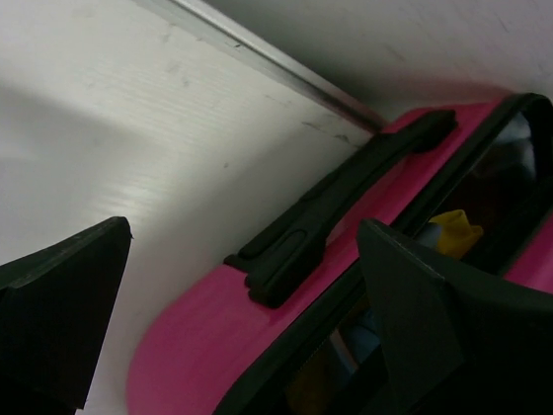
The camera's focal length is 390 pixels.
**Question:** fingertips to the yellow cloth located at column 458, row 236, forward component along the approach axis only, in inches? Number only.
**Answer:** 2.3

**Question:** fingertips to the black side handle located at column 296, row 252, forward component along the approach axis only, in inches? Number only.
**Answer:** 0.9

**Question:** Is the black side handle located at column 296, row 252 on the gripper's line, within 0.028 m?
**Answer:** no

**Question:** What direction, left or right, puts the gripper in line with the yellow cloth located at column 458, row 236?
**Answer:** right

